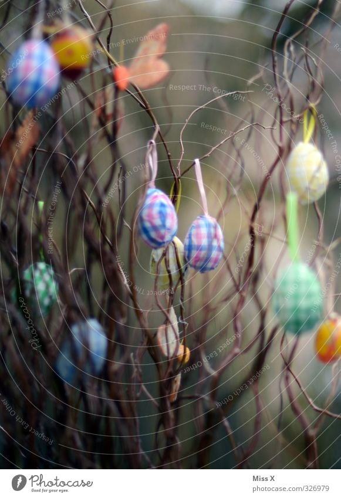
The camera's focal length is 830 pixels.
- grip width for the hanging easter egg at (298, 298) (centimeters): 4.5
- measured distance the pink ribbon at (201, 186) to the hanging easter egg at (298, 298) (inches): 5.4
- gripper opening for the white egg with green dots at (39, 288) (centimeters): 4.1
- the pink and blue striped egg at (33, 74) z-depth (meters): 0.762
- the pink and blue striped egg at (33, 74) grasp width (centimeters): 4.9
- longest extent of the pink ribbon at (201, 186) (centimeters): 5.3
